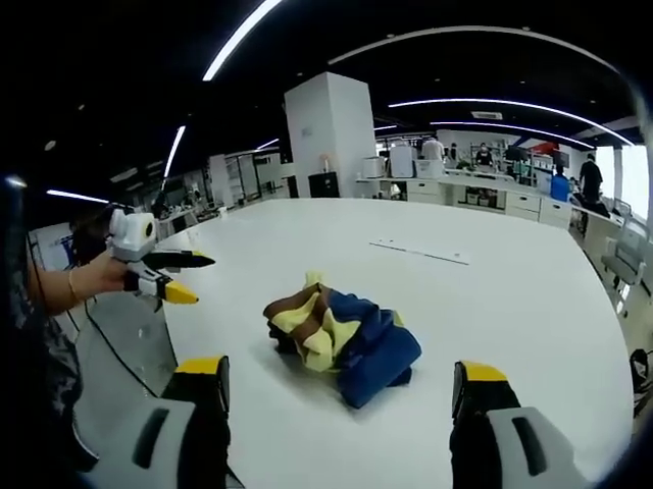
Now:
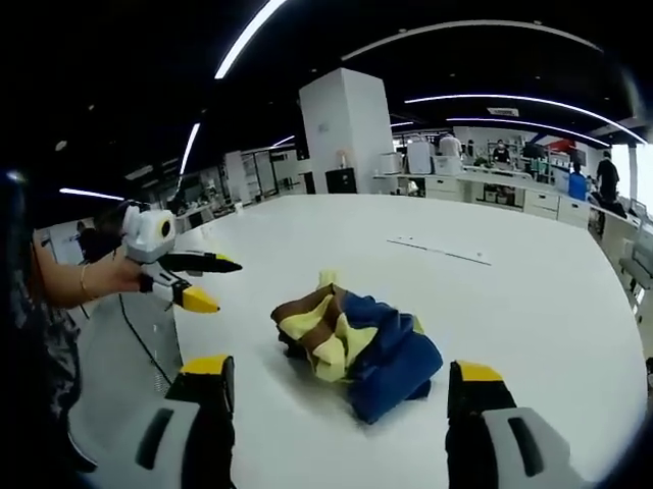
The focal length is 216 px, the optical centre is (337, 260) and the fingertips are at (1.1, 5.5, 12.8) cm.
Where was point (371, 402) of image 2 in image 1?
[358, 389]
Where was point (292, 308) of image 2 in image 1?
[282, 305]
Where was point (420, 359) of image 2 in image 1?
[401, 349]
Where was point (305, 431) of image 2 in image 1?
[298, 418]
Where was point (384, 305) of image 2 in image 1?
[366, 301]
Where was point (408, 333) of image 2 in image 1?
[388, 326]
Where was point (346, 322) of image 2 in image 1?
[332, 316]
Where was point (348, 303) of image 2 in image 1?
[333, 300]
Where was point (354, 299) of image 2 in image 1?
[339, 296]
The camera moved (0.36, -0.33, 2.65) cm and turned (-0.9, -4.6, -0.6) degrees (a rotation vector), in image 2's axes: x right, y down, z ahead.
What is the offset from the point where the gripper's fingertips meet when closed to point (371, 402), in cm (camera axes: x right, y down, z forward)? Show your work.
Match in image 1: (358, 389)
Lens distortion: too large to triangulate
Depth by eye ≈ 17.2 cm
Right of the camera ≈ 3.3 cm
Down from the camera ≈ 13.6 cm
From the fingertips = (right, down, depth) - fingertips = (3.3, 13.6, 17.2) - (1.1, 5.5, 12.8) = (2.2, 8.1, 4.4) cm
Between the fingers? no
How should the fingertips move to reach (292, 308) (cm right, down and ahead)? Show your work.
Match in image 1: (282, 305)
Lens distortion: small
With the camera's turn undone = (282, 305) rotated by (0.9, 4.6, 0.6) degrees = (300, 300)
Parallax in x = 300 - 292 = 8 px, too small to triangulate
Depth by eye ≈ 23.7 cm
Right of the camera ≈ -5.1 cm
Down from the camera ≈ 5.4 cm
From the fingertips = (right, down, depth) - fingertips = (-5.1, 5.4, 23.7) - (1.1, 5.5, 12.8) = (-6.2, -0.1, 10.9) cm
Between the fingers? no
